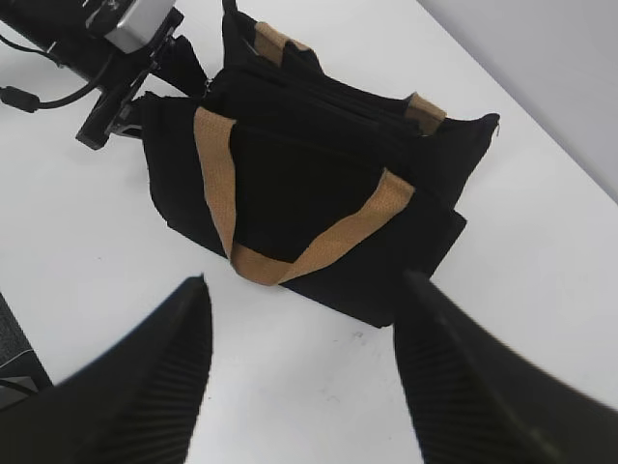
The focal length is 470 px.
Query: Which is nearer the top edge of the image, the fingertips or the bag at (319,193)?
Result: The bag at (319,193).
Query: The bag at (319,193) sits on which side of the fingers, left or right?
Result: Right.
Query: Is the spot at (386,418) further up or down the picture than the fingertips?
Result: Down.
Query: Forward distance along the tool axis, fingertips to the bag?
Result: 20.8 cm.
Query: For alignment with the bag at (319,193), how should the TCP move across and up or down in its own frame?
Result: Right: 1.3 cm, then down: 5.1 cm.
